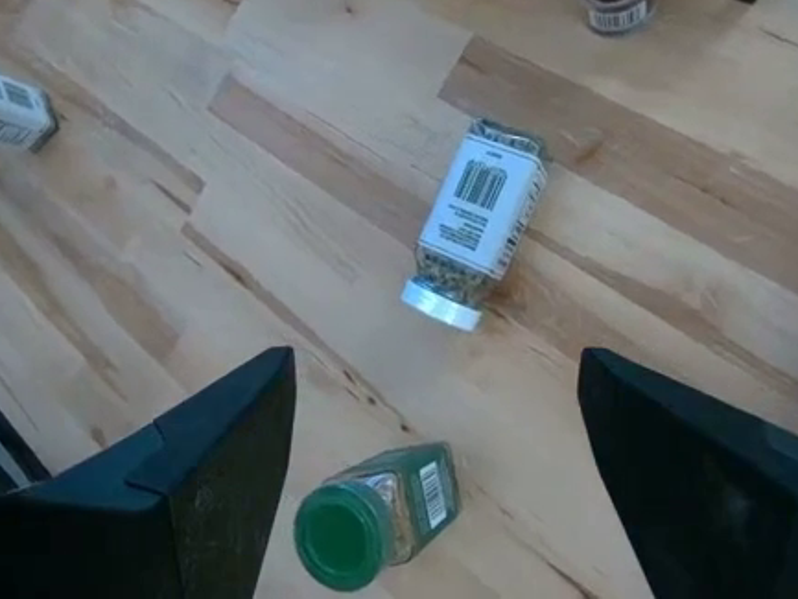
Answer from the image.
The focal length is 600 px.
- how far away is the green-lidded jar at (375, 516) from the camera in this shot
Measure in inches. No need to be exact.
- 10 inches
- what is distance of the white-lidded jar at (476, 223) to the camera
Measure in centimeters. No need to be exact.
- 31 centimeters
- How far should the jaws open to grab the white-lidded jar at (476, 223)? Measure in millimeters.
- 49 millimeters
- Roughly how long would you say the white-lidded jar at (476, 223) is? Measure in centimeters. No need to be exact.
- 11 centimeters
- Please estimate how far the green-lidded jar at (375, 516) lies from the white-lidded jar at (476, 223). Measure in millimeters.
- 149 millimeters
